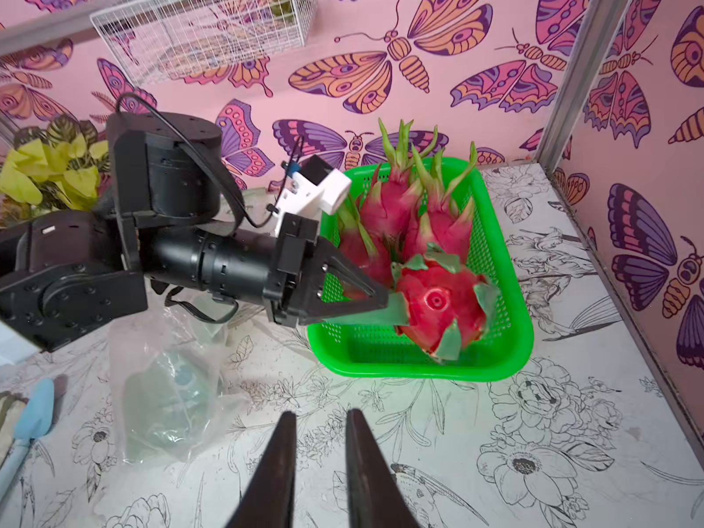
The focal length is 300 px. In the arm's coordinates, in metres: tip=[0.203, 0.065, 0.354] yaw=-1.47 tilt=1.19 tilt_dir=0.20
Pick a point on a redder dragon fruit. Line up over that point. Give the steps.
Redder dragon fruit: at (438, 302)
Spot straight below the gripper: (395, 504)
Gap right in the picture ≈ 0.072 m
Gap up in the picture ≈ 0.123 m
Picture right, in the arm's axes = (cos(yaw), sin(yaw)) = (cos(-1.47), sin(-1.47)) = (0.101, -0.995)
Picture up, in the arm's axes = (-sin(yaw), cos(yaw)) = (0.995, 0.101)
Move = gap right · picture right + gap up · picture up = 0.072 · (0.101, -0.995) + 0.123 · (0.995, 0.101) = (0.130, -0.059) m
Goal = tip + move = (0.203, 0.065) + (0.130, -0.059) = (0.333, 0.006) m
Length of the move = √(0.130² + (-0.059)²) = 0.143 m
Already lined up (within 0.02 m)? 0.143 ≥ 0.02, so no
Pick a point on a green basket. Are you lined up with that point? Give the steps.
Green basket: at (516, 320)
Spot straight below the gripper: (395, 504)
Gap right in the picture ≈ 0.172 m
Gap up in the picture ≈ 0.156 m
Picture right, in the arm's axes = (cos(yaw), sin(yaw)) = (cos(-1.47), sin(-1.47)) = (0.101, -0.995)
Picture up, in the arm's axes = (-sin(yaw), cos(yaw)) = (0.995, 0.101)
Move = gap right · picture right + gap up · picture up = 0.172 · (0.101, -0.995) + 0.156 · (0.995, 0.101) = (0.173, -0.155) m
Goal = tip + move = (0.203, 0.065) + (0.173, -0.155) = (0.376, -0.090) m
Length of the move = √(0.173² + (-0.155)²) = 0.232 m
Lined up (within 0.02 m)? 0.232 ≥ 0.02, so no
